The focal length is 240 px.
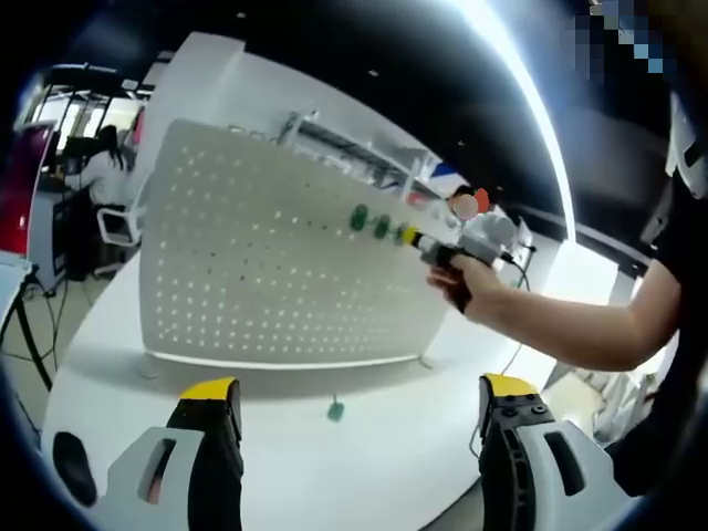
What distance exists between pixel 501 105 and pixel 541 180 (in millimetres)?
1730

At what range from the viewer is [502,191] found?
12.307 feet

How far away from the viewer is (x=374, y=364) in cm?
55.8

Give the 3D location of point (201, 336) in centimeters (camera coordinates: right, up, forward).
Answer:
(-25.4, -10.8, 31.4)

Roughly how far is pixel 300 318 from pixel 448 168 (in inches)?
162.92

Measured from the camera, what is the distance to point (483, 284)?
0.899 ft

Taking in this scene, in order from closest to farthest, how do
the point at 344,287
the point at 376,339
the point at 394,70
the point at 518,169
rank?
the point at 344,287 → the point at 376,339 → the point at 394,70 → the point at 518,169

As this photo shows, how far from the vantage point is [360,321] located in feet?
1.555

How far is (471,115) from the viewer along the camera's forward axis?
2159mm

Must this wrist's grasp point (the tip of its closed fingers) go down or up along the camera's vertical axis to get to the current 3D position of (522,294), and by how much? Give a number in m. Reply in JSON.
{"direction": "up", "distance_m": 0.021}

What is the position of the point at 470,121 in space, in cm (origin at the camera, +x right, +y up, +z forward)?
(142.6, 188.1, 227.4)

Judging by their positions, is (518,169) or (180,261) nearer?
(180,261)

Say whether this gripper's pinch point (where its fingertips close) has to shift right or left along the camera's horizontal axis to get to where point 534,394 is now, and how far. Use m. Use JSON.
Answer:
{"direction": "right", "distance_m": 0.081}

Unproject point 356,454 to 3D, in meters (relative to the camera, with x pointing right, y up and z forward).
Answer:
(-0.001, -0.285, 0.285)

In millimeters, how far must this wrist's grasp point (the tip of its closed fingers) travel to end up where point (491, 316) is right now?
221

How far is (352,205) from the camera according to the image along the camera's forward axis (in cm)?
36.3

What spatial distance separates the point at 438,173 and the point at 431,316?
366.6 cm

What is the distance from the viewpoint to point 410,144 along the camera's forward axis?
10.373ft

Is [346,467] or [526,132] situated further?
[526,132]

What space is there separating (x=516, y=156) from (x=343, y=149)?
2456 mm

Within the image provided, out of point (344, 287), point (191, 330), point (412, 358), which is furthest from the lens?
point (412, 358)

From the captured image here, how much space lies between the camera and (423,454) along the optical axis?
311mm

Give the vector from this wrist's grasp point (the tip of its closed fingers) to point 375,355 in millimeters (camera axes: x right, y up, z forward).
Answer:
(47, -158, 428)

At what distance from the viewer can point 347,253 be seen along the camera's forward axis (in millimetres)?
395

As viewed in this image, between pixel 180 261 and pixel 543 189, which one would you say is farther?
pixel 543 189

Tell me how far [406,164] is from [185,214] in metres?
3.160

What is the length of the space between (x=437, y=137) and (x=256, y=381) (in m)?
3.650
